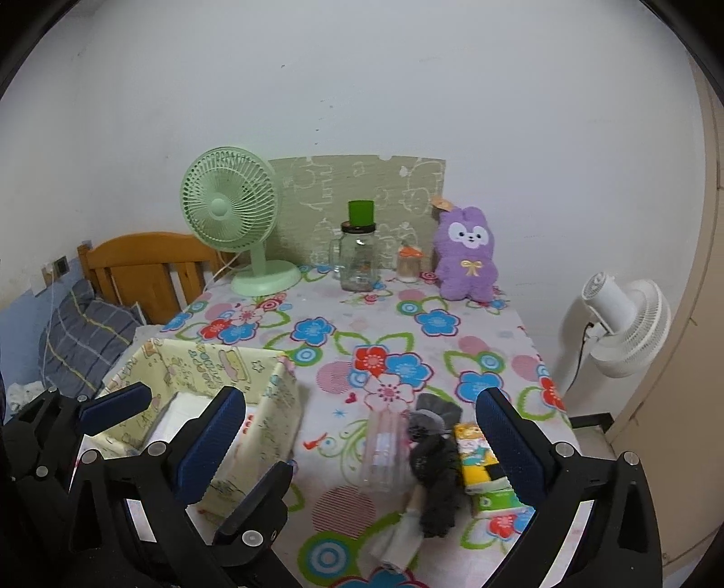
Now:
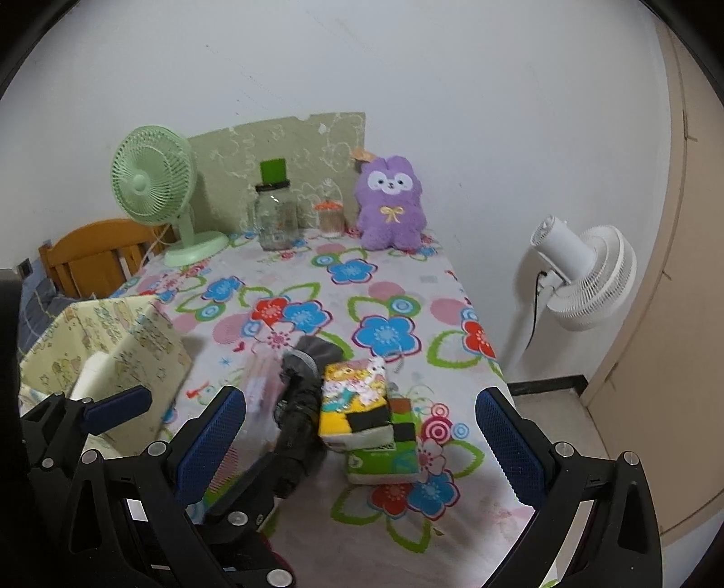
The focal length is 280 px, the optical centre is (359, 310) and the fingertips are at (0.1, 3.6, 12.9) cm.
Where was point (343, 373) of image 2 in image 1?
[473, 432]
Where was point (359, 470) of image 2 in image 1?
[488, 508]
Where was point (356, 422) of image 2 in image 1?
[493, 473]
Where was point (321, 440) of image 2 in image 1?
[464, 488]
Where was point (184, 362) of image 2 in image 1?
[299, 414]
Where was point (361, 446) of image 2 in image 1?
[491, 489]
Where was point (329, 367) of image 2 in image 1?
[458, 427]
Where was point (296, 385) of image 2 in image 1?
[443, 445]
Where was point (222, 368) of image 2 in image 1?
[338, 420]
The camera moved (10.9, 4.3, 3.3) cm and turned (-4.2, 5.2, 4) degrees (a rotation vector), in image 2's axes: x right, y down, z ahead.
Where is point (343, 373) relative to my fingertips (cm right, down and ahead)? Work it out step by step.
In image 1: (473, 432)
Lens distortion: too large to triangulate
Estimated depth ≈ 22.2 cm
Right of the camera ≈ -1.3 cm
Down from the camera ≈ 5.2 cm
Offset = (right, down, depth) − fingertips = (-1.3, 5.2, 22.2) − (0.1, 3.6, 12.9) = (-1.4, 1.6, 9.3) cm
Between the fingers? no
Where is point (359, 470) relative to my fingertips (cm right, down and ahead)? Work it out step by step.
In image 1: (488, 508)
Lens distortion: too large to triangulate
Estimated depth ≈ 17.1 cm
Right of the camera ≈ 0.0 cm
Down from the camera ≈ 11.1 cm
Offset = (right, down, depth) − fingertips = (0.0, 11.1, 17.1) − (0.1, 3.6, 12.9) = (-0.1, 7.5, 4.2) cm
Between the fingers? no
